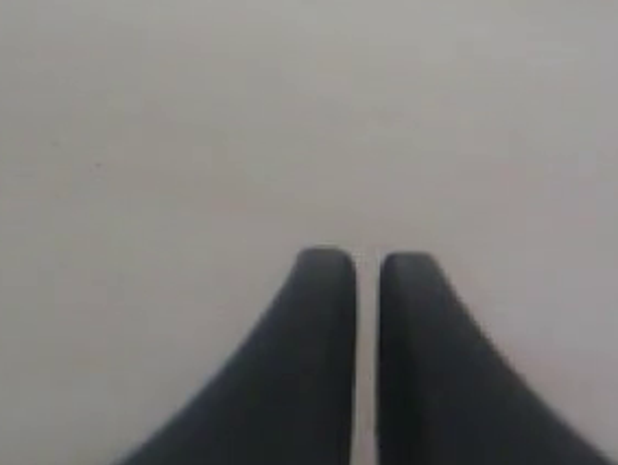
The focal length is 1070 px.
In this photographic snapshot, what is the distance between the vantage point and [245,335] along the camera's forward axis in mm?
380

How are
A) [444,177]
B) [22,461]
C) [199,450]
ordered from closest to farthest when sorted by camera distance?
[199,450] → [22,461] → [444,177]

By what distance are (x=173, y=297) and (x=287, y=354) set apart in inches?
12.15

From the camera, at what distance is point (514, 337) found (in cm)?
38.2

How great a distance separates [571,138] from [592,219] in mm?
58

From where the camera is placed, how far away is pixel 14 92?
493 mm

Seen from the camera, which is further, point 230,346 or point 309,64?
point 309,64

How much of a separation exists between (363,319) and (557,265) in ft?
1.085

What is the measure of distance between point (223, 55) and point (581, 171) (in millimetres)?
183

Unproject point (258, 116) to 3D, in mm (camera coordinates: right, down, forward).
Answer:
(-23, -52, 484)

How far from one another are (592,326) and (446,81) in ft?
0.550

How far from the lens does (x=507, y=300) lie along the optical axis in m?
0.397

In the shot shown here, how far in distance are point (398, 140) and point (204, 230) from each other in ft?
0.336

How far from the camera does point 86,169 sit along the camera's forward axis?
1.477 ft

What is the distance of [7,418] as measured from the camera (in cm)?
35.1

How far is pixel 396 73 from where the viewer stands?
1.702 feet

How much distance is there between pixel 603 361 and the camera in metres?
0.375

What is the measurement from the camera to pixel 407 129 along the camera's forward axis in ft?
1.578

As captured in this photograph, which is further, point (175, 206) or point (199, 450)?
point (175, 206)

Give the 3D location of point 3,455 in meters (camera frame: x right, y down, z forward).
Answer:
(-0.090, 0.064, 0.341)

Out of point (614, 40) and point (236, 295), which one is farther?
point (614, 40)

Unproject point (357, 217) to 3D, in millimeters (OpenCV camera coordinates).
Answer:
(19, -6, 430)

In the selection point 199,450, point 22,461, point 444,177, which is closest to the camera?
point 199,450
